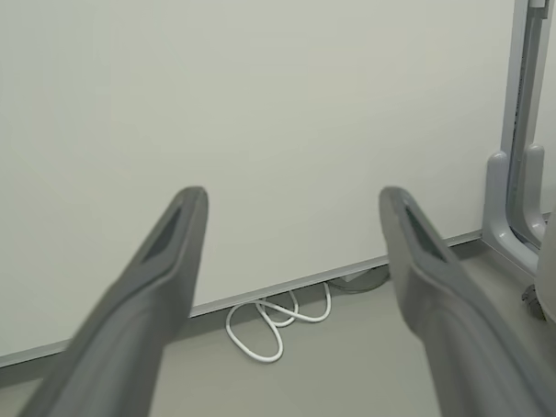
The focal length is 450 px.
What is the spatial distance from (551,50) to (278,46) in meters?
0.49

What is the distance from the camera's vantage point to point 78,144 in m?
0.63

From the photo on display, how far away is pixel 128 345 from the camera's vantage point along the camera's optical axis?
72 mm

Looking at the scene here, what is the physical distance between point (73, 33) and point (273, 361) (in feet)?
1.91

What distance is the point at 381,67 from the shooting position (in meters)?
0.68

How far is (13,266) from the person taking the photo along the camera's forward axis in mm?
697

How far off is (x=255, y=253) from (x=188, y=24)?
38.4 centimetres

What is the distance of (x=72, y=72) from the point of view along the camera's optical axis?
1.922 feet

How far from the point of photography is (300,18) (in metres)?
0.61

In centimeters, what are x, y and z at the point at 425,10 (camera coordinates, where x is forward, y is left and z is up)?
(64.6, -22.4, 30.1)

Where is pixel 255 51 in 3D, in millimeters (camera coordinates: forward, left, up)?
(623, 30, 222)

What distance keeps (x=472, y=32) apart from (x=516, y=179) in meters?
0.32

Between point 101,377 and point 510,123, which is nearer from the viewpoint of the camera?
point 101,377

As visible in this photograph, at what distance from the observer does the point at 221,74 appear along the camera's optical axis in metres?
0.63

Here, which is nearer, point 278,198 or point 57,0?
point 57,0

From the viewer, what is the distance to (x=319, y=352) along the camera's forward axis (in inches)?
30.82

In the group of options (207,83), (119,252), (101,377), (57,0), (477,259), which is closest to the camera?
(101,377)

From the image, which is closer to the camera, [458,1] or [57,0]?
[57,0]

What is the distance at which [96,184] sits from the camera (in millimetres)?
663

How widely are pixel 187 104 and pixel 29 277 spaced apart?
36.0 cm

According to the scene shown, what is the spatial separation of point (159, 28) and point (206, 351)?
1.787ft

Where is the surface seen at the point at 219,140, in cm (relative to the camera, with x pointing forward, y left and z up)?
(67.4, 8.6, 10.2)

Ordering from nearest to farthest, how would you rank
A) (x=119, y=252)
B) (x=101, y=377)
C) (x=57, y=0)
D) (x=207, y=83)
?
(x=101, y=377) < (x=57, y=0) < (x=207, y=83) < (x=119, y=252)
